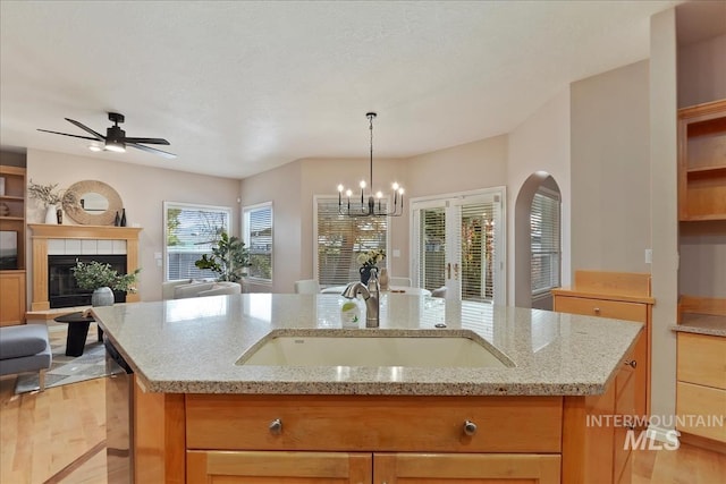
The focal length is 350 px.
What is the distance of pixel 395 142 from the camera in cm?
481

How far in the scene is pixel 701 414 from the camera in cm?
212

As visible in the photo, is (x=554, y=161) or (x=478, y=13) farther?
(x=554, y=161)

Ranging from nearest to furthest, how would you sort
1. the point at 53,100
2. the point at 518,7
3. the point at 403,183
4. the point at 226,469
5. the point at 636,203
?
1. the point at 226,469
2. the point at 518,7
3. the point at 636,203
4. the point at 53,100
5. the point at 403,183

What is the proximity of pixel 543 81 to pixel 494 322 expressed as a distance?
255 centimetres

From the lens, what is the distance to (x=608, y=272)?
114 inches

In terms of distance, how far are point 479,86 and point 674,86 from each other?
139cm

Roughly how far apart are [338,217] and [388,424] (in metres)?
4.95

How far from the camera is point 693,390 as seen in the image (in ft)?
7.00

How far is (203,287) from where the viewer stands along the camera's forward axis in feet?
15.1

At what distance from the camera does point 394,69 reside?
2.85 meters

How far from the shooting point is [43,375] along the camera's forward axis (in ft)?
10.0

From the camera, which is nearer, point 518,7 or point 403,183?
point 518,7

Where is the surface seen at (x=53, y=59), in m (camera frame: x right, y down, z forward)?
(-2.36, -1.39, 2.69)

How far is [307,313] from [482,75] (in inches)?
97.4

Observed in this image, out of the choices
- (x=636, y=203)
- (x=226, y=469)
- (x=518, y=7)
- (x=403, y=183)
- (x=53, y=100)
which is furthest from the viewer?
(x=403, y=183)

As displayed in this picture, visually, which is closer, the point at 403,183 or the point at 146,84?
the point at 146,84

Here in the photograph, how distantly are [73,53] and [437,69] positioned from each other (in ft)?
9.02

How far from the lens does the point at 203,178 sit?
6941mm

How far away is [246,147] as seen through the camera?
5.14m

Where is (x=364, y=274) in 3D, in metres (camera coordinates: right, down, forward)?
(0.02, 0.35, 3.79)

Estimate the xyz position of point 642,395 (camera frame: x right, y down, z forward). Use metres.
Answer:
(1.83, 1.00, 2.31)

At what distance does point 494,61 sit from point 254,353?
8.93ft
